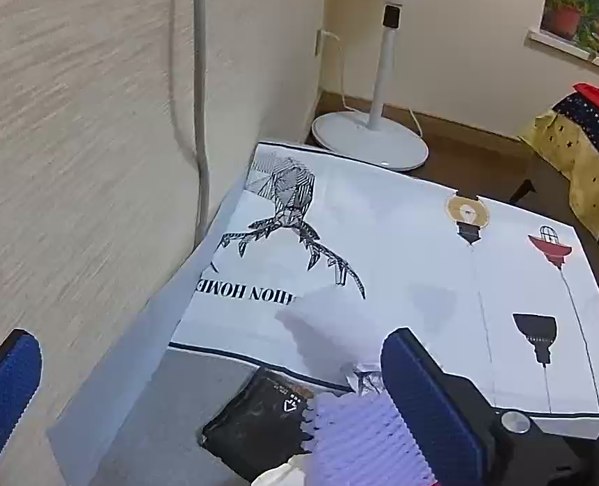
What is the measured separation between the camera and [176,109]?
26.8 cm

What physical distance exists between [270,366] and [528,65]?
1528 mm

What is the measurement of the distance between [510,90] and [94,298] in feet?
5.313

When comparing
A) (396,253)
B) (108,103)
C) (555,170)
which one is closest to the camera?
(108,103)

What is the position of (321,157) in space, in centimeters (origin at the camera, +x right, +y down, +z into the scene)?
(3.1, -11.1, 55.7)

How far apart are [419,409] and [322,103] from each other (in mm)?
1530

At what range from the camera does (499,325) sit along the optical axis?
401 mm

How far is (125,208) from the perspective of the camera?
0.749 ft

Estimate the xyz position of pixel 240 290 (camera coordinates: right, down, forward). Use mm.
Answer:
(-53, 44, 389)

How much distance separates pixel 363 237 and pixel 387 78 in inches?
37.50

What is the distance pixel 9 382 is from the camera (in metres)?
0.080

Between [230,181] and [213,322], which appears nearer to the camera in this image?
[213,322]

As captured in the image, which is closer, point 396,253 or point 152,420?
point 152,420

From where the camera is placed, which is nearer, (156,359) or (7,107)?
(7,107)

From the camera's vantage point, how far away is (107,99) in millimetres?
180

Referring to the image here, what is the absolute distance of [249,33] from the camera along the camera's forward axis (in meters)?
0.399

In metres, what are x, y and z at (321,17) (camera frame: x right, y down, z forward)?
(0.088, -0.658, 1.144)

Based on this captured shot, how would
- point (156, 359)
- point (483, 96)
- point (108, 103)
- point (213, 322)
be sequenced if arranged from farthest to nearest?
point (483, 96) > point (213, 322) > point (156, 359) > point (108, 103)

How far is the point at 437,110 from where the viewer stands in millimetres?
1504

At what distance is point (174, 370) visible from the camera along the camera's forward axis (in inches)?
12.31

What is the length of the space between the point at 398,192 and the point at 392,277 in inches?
5.59

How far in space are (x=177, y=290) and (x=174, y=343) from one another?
44mm

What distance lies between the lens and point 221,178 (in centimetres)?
42.5
